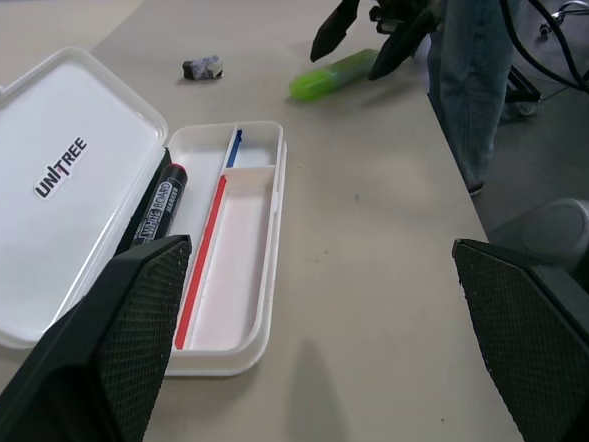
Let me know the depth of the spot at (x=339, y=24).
The spot at (x=339, y=24) has a depth from the camera of 33.9 cm.

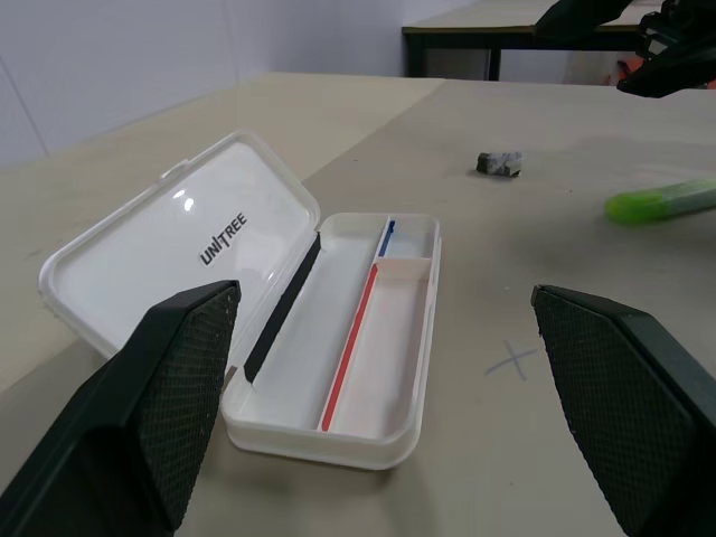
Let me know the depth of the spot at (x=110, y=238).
The spot at (x=110, y=238) has a depth from the camera of 18.1 cm.

